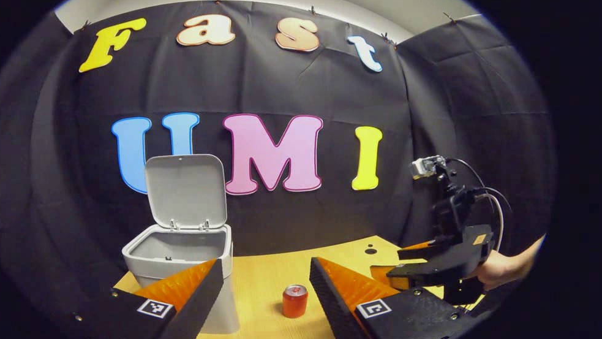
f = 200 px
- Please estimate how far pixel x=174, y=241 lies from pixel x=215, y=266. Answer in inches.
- 15 in
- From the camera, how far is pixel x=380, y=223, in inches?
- 35 in
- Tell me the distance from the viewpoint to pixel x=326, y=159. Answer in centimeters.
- 75 cm
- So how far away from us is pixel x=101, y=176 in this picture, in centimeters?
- 45 cm
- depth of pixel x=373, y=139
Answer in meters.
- 0.81 m
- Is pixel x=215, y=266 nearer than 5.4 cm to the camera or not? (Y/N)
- N
